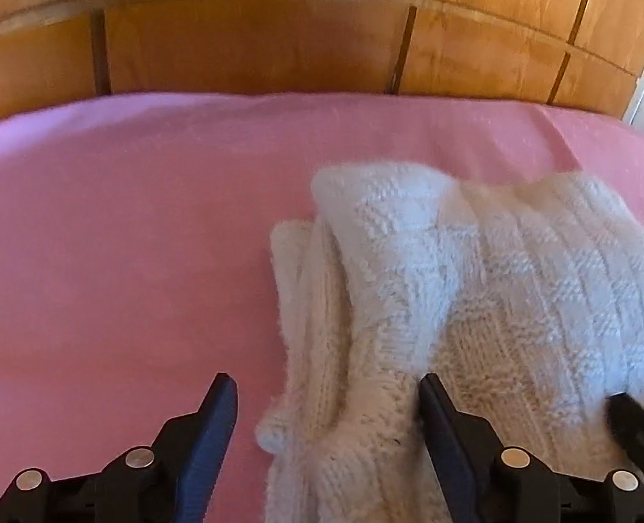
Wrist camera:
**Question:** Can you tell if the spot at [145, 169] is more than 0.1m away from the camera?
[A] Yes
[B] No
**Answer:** [A]

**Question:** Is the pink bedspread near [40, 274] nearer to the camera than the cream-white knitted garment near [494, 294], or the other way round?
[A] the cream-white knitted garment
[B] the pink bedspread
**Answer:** [A]

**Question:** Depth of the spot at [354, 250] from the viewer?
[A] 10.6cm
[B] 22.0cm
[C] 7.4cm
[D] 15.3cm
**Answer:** [D]

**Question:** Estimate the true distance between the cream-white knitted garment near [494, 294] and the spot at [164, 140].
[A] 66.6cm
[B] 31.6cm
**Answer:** [B]

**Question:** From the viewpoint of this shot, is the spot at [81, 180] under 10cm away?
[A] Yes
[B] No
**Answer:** [B]

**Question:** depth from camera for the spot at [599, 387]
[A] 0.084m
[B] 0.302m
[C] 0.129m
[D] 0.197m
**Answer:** [C]

